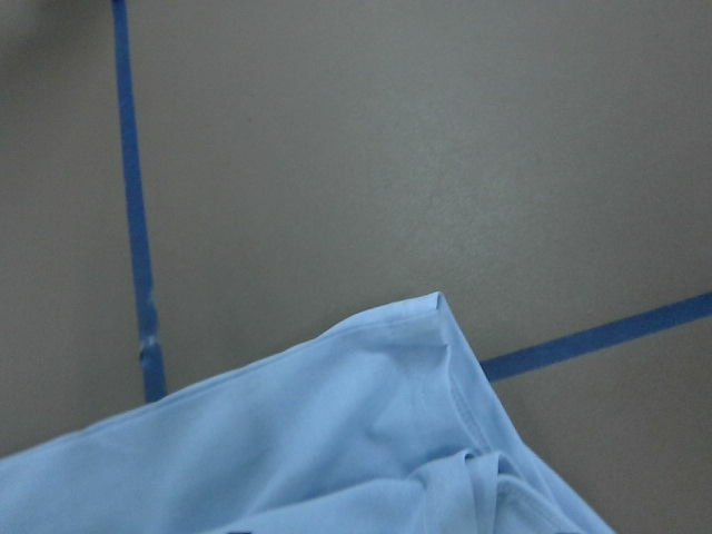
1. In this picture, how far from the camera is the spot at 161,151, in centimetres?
30.6 cm
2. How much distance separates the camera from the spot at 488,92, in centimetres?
30.1 cm
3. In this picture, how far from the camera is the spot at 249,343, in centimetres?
24.3 cm
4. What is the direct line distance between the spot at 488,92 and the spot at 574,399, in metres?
0.180 m
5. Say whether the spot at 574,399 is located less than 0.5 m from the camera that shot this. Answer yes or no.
yes
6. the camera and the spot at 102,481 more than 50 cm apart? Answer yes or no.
no
